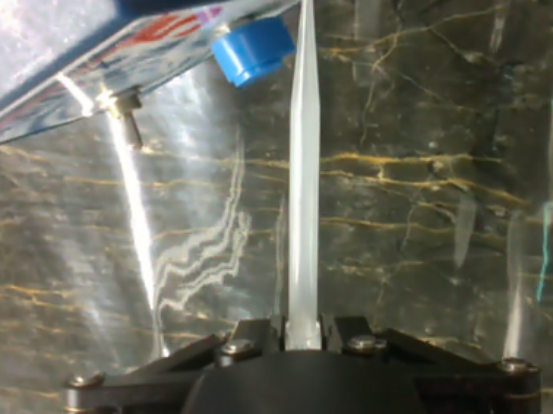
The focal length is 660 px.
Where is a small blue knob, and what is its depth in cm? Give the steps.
Pixel: (252, 50)
Edge pixels: (221, 66), (288, 33)
Size in pixels = sqrt((288 - 221)^2 + (66 - 33)^2) = 75 px
Real size: about 2.4 cm
Depth = focal length * real size / size in pixels = 660 * 2.4 / 75 = 21.1 cm
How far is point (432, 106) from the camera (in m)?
0.30
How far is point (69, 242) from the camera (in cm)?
42.7
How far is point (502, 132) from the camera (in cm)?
29.8
